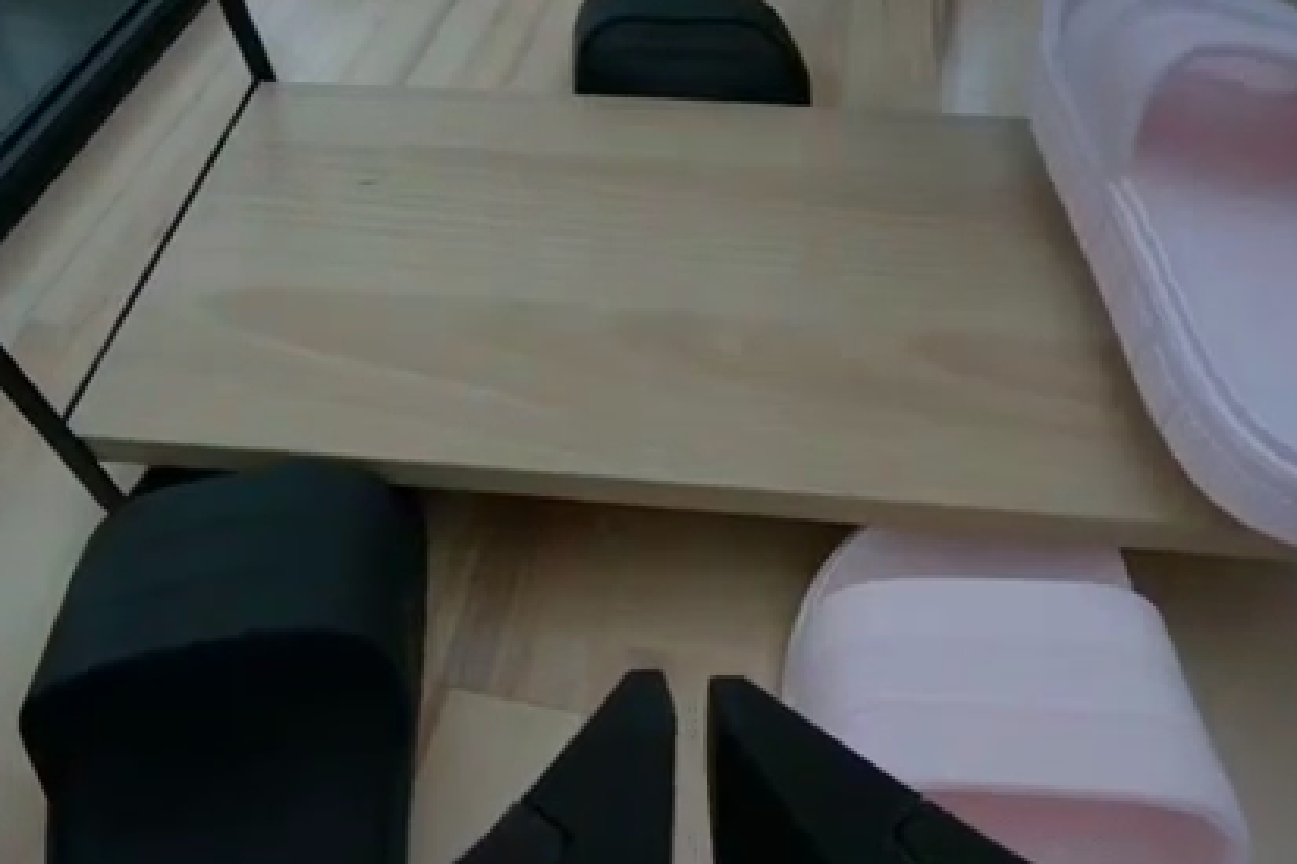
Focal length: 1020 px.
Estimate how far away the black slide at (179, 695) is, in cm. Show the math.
Actual size ≈ 9.1 cm
Opposite edges: (29, 695), (416, 695)
Size in pixels = 416 − 29 = 387 px
Distance from the camera = focal length × actual size ÷ size in pixels = 1020 × 9.1 ÷ 387 = 24.0 cm
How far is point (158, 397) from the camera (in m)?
0.318
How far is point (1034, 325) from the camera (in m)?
0.330
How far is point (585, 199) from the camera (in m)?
0.373
